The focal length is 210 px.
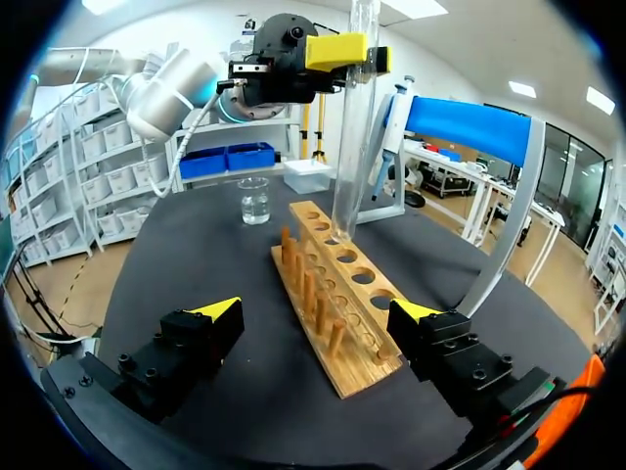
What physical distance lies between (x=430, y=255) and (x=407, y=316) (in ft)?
0.982

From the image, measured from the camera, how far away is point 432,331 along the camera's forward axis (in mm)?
60

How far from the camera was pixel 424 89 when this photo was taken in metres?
2.606

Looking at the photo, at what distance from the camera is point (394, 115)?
10.79 inches

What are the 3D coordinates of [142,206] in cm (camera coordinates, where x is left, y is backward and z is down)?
(169.4, -145.8, -21.6)

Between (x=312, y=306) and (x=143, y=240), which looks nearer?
(x=312, y=306)

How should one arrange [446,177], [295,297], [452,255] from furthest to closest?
[446,177]
[452,255]
[295,297]

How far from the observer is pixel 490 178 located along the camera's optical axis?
124.6 cm

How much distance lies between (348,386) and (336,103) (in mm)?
2667

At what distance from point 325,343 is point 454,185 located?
3558 mm

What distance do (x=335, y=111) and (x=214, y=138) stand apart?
147.3 centimetres

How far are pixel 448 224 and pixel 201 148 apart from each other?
116.14 inches

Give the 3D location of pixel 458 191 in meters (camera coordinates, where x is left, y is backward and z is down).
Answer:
(-2.580, -3.100, -0.678)

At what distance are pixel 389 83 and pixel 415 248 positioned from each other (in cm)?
306.8

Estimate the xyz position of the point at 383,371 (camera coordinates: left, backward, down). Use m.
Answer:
(-0.063, -0.153, 0.135)

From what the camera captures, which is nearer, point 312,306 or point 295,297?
point 312,306

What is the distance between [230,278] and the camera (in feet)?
0.909

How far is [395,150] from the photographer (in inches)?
11.72

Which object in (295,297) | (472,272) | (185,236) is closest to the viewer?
(295,297)

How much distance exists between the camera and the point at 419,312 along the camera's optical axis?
83mm

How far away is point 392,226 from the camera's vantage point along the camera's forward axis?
423 mm

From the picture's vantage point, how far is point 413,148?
187.8cm

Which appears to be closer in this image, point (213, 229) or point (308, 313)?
point (308, 313)
